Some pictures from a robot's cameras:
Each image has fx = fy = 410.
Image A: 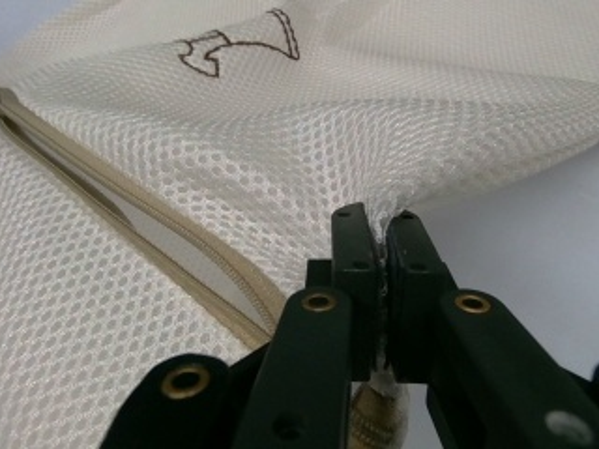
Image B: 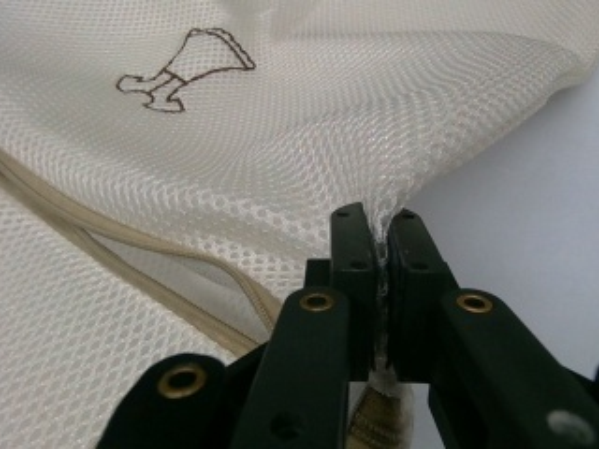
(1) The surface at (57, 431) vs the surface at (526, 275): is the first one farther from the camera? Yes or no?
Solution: No
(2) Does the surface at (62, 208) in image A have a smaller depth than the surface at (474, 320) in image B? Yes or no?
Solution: No
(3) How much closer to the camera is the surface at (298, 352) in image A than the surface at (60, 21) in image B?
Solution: 0.200 m
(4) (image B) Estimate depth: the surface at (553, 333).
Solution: Roughly 0.154 m
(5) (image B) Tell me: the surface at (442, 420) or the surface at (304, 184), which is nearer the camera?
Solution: The surface at (442, 420)
